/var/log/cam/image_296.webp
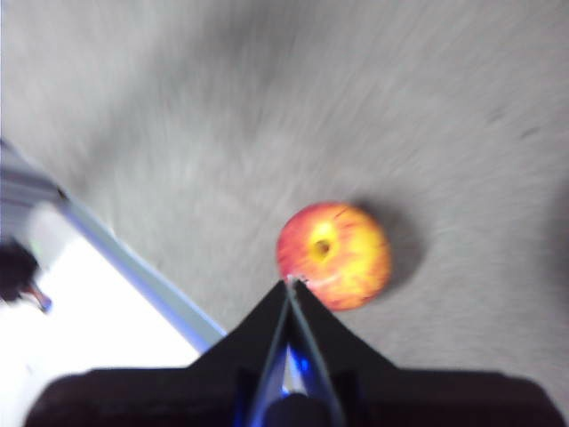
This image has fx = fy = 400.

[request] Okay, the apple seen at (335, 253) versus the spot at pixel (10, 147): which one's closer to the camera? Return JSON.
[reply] {"result": "apple seen at (335, 253)"}
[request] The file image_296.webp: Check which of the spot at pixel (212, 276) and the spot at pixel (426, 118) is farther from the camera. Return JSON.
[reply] {"result": "spot at pixel (212, 276)"}
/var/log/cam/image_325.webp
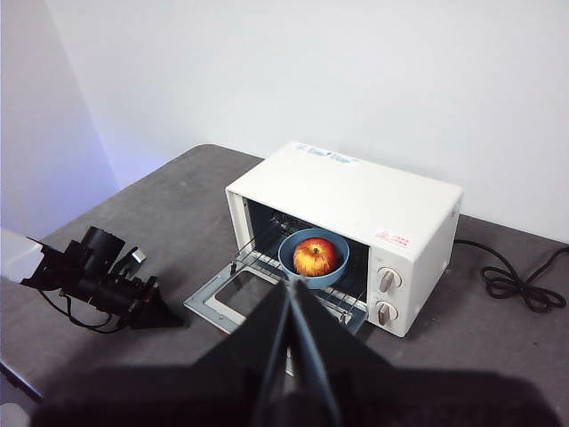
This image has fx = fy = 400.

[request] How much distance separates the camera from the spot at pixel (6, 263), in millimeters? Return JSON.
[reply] {"result_mm": 540}
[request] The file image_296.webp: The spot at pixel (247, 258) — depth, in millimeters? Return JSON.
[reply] {"result_mm": 353}
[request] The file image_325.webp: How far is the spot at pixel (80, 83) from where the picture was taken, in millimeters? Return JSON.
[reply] {"result_mm": 1481}
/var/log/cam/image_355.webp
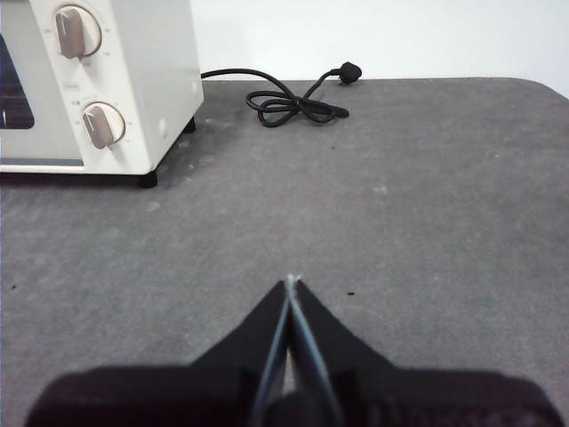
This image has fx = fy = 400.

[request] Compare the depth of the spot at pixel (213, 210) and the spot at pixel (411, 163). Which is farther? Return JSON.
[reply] {"result": "spot at pixel (411, 163)"}
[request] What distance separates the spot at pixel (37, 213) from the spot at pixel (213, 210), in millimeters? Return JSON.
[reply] {"result_mm": 162}
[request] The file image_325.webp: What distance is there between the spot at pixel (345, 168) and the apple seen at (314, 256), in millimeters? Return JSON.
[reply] {"result_mm": 193}
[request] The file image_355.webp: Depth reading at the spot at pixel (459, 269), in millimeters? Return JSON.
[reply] {"result_mm": 308}
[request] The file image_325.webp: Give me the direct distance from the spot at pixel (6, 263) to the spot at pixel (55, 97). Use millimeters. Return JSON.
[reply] {"result_mm": 1044}
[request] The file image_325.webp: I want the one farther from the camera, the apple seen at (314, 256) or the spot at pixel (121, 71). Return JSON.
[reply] {"result": "spot at pixel (121, 71)"}
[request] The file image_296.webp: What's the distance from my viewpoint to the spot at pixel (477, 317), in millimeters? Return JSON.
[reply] {"result_mm": 269}
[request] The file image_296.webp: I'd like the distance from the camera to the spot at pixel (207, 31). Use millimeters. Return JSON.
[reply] {"result_mm": 433}
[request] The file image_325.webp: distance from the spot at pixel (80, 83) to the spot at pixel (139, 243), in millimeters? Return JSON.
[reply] {"result_mm": 884}
